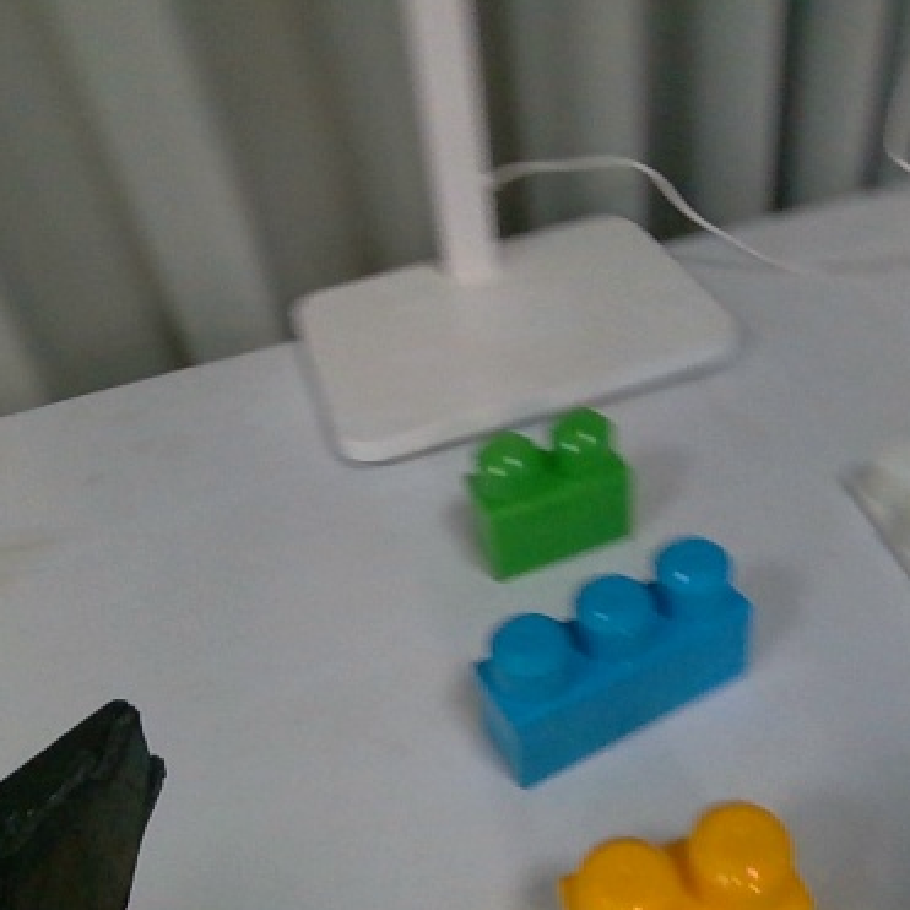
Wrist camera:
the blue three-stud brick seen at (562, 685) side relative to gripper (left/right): Right.
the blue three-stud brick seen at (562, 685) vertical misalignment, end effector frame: Down by 12.5 centimeters.
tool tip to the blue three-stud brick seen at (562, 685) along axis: 17.3 centimeters.
